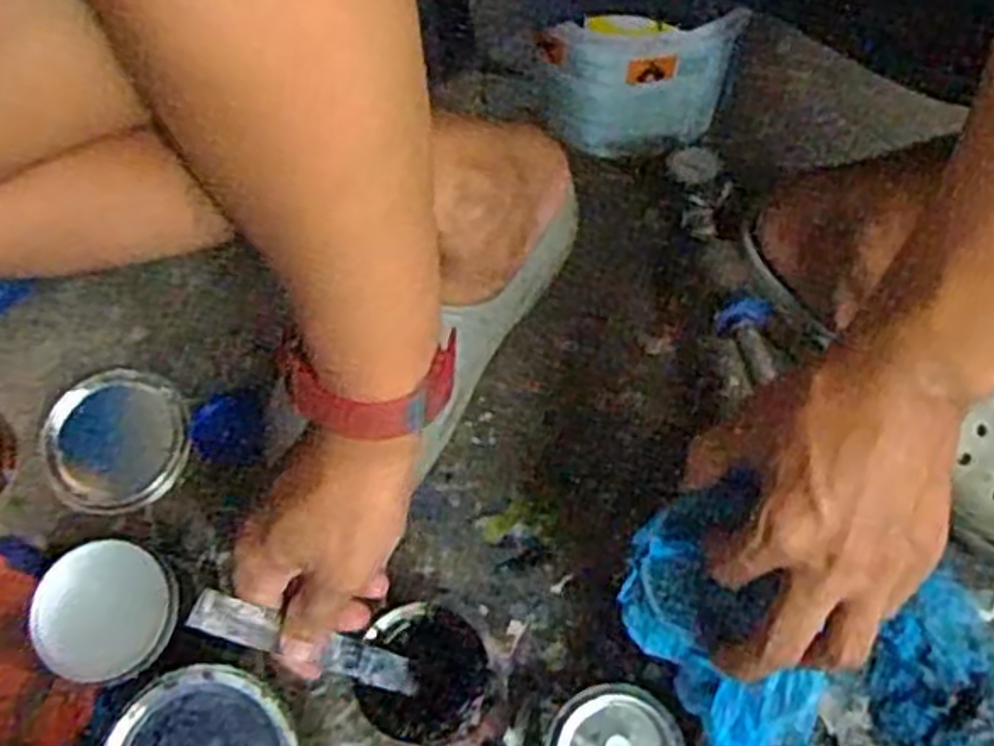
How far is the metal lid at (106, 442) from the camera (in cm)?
67.4
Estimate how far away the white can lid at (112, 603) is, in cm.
56.0
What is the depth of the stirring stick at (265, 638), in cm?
52.4
